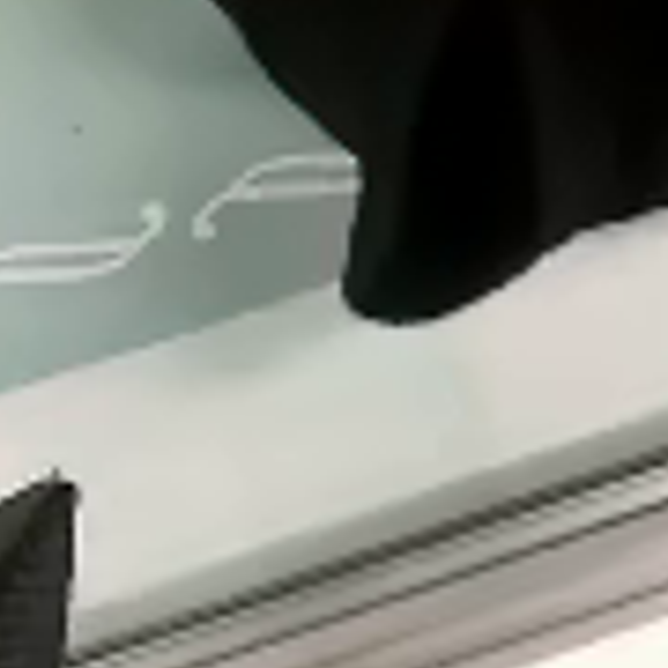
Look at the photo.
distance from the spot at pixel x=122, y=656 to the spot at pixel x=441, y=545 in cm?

5.4 cm

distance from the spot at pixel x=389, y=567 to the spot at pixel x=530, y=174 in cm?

8.2 cm

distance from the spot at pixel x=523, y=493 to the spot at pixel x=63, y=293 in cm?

8.9 cm

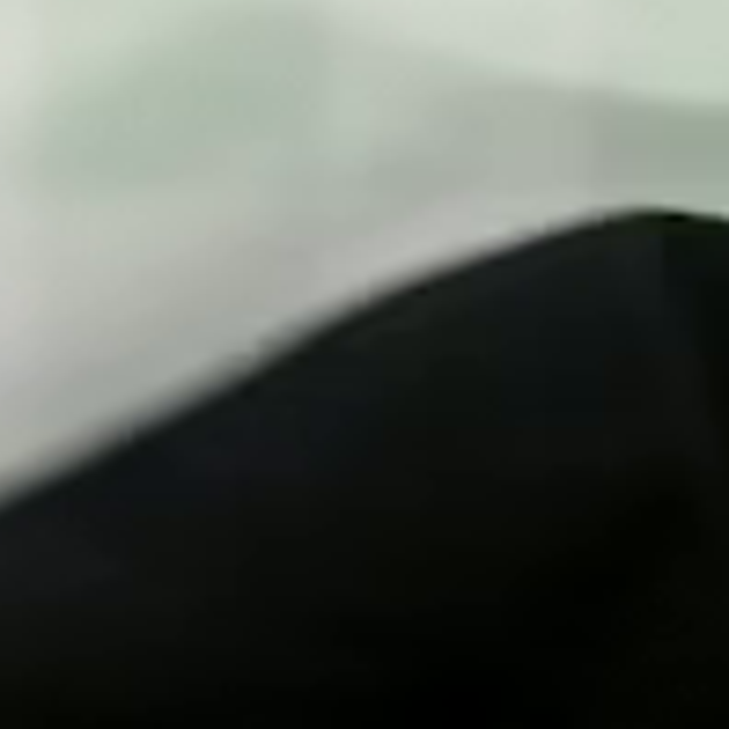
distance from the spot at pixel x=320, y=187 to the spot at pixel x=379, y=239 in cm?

1.1 cm

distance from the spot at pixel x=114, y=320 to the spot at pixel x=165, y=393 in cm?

1.2 cm

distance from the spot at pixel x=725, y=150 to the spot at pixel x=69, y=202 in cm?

9.6 cm

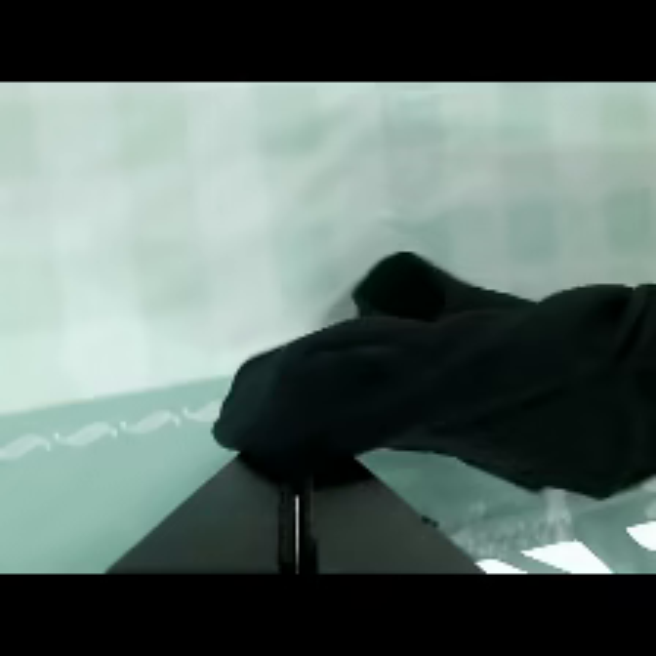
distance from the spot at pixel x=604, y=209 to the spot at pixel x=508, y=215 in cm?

7.6 cm

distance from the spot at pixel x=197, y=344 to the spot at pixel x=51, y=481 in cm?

10.8 cm

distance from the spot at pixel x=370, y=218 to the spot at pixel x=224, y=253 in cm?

9.2 cm

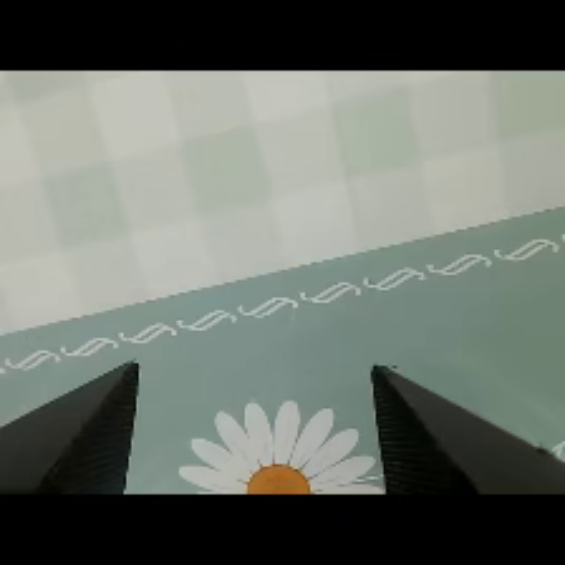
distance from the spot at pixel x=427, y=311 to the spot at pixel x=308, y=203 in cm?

8.7 cm

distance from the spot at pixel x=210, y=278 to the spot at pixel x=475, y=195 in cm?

14.6 cm

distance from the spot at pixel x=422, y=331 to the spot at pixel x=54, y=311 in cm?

20.5 cm

